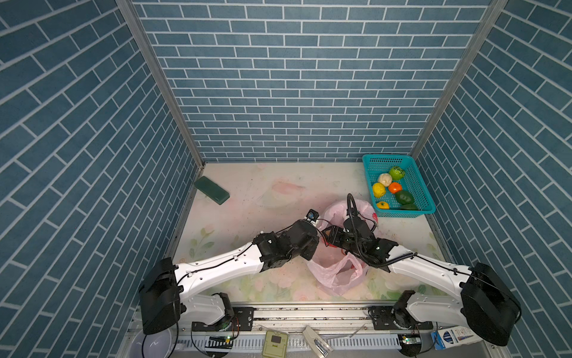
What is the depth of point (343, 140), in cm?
116.2
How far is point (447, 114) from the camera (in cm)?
98.2
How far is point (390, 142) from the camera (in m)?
1.179
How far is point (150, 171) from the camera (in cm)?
85.0
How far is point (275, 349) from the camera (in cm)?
68.6
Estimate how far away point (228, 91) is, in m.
0.956
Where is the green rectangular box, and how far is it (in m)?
(210, 189), 1.121 m
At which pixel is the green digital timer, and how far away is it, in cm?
(275, 345), 68.7 cm
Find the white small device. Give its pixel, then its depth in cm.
(317, 344), 69.2 cm
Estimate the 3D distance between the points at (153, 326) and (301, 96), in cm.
91.1
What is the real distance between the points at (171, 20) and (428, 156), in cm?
123.9
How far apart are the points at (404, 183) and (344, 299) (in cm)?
66.4
